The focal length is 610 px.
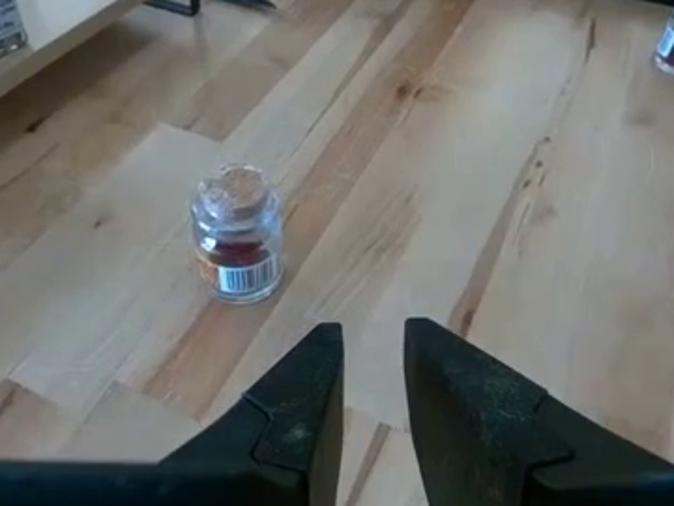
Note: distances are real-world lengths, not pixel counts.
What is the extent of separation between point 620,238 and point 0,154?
0.358m

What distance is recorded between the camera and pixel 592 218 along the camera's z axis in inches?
13.50

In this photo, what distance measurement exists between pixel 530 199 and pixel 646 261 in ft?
0.223

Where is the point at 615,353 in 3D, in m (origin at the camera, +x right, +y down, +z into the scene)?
(0.128, 0.046, 0.285)

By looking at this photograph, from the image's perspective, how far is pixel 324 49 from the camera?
0.443 meters

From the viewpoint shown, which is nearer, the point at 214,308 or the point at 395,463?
the point at 395,463

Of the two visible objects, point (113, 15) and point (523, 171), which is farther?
point (113, 15)

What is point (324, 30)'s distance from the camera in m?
0.462

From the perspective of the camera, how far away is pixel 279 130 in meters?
0.379

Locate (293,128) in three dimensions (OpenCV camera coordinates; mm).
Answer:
(-28, -79, 381)

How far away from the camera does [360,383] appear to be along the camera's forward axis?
0.876ft

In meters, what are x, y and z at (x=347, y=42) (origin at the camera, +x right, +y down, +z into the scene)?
(0.007, -0.158, 0.453)

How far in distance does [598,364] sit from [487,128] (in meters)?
0.173

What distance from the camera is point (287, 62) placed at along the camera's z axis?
43.0 centimetres

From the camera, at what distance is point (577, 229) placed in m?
0.337

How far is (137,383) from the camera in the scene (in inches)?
10.25

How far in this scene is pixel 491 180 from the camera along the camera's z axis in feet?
1.177

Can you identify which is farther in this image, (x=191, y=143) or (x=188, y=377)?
(x=191, y=143)

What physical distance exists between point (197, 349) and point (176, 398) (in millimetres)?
25

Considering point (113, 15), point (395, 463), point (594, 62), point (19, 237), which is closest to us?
point (395, 463)

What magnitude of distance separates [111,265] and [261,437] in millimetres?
260

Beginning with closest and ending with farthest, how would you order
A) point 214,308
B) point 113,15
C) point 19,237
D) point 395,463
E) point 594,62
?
point 395,463 → point 214,308 → point 19,237 → point 113,15 → point 594,62

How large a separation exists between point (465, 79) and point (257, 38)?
6.14 inches
